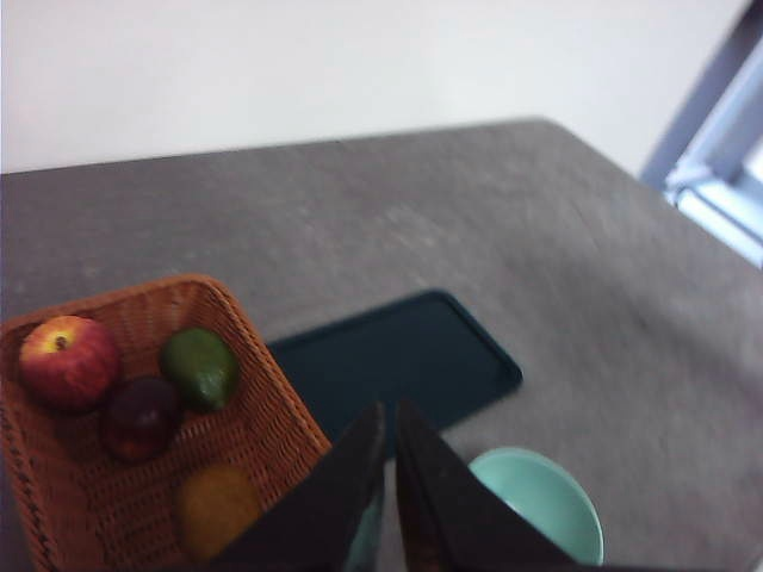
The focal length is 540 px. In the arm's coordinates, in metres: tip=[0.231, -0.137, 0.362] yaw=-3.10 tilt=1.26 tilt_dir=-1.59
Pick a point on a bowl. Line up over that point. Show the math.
Bowl: at (543, 507)
Spot straight below the gripper: below the picture
Error right in the picture: about 0.195 m
Error up in the picture: about 0.172 m
Picture right, in the arm's axes = (cos(yaw), sin(yaw)) = (cos(-3.10), sin(-3.10)) = (-0.999, -0.042)
Picture up, in the arm's axes = (-sin(yaw), cos(yaw)) = (0.042, -0.999)
Move = error right * picture right + error up * picture up = 0.195 * (-0.999, -0.042) + 0.172 * (0.042, -0.999) = (-0.188, -0.180) m
Target = tip + move = (0.231, -0.137) + (-0.188, -0.180) = (0.043, -0.317) m
Length of the move = sqrt((-0.188)^2 + (-0.180)^2) = 0.260 m
Lined up to begin with (within 0.02 m)? 0.260 >= 0.02, so no
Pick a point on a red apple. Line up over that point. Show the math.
Red apple: at (70, 359)
Spot straight below the gripper: below the picture
Error right in the picture: about -0.200 m
Error up in the picture: about 0.208 m
Picture right, in the arm's axes = (cos(yaw), sin(yaw)) = (cos(-3.10), sin(-3.10)) = (-0.999, -0.042)
Picture up, in the arm's axes = (-sin(yaw), cos(yaw)) = (0.042, -0.999)
Move = error right * picture right + error up * picture up = -0.200 * (-0.999, -0.042) + 0.208 * (0.042, -0.999) = (0.209, -0.199) m
Target = tip + move = (0.231, -0.137) + (0.209, -0.199) = (0.440, -0.336) m
Length of the move = sqrt(0.209^2 + (-0.199)^2) = 0.289 m
Lined up to begin with (within 0.02 m)? 0.289 >= 0.02, so no
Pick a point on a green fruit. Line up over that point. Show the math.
Green fruit: at (200, 368)
Spot straight below the gripper: below the picture
Error right in the picture: about -0.110 m
Error up in the picture: about 0.231 m
Picture right, in the arm's axes = (cos(yaw), sin(yaw)) = (cos(-3.10), sin(-3.10)) = (-0.999, -0.042)
Picture up, in the arm's axes = (-sin(yaw), cos(yaw)) = (0.042, -0.999)
Move = error right * picture right + error up * picture up = -0.110 * (-0.999, -0.042) + 0.231 * (0.042, -0.999) = (0.120, -0.226) m
Target = tip + move = (0.231, -0.137) + (0.120, -0.226) = (0.351, -0.363) m
Length of the move = sqrt(0.120^2 + (-0.226)^2) = 0.256 m
Lined up to begin with (within 0.02 m)? 0.256 >= 0.02, so no
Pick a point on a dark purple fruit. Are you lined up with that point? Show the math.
Dark purple fruit: at (141, 417)
Spot straight below the gripper: below the picture
Error right in the picture: about -0.139 m
Error up in the picture: about 0.176 m
Picture right, in the arm's axes = (cos(yaw), sin(yaw)) = (cos(-3.10), sin(-3.10)) = (-0.999, -0.042)
Picture up, in the arm's axes = (-sin(yaw), cos(yaw)) = (0.042, -0.999)
Move = error right * picture right + error up * picture up = -0.139 * (-0.999, -0.042) + 0.176 * (0.042, -0.999) = (0.146, -0.170) m
Target = tip + move = (0.231, -0.137) + (0.146, -0.170) = (0.377, -0.307) m
Length of the move = sqrt(0.146^2 + (-0.170)^2) = 0.224 m
Lined up (within 0.02 m)? 0.224 >= 0.02, so no
